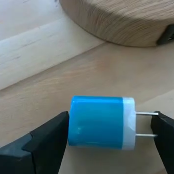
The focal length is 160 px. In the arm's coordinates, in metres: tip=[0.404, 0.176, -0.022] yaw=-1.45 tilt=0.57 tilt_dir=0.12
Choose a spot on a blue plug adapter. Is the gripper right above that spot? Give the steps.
Blue plug adapter: pixel (101, 122)
Going straight down, the gripper lands at: (110, 118)
Error right in the picture ≈ -0.007 m
Error up in the picture ≈ -0.004 m
Picture right, in the arm's axes = (cos(yaw), sin(yaw)) = (cos(-1.45), sin(-1.45)) = (0.121, -0.993)
Picture up, in the arm's axes = (-sin(yaw), cos(yaw)) = (0.993, 0.121)
Move = error right × picture right + error up × picture up = -0.007 × (0.121, -0.993) + (-0.004) × (0.993, 0.121) = (-0.005, 0.006) m
New position = tip + move = (0.404, 0.176) + (-0.005, 0.006) = (0.399, 0.182) m
Distance to move = √((-0.005)² + 0.006²) = 0.008 m
Lined up (within 0.02 m)? 0.008 < 0.02, so yes
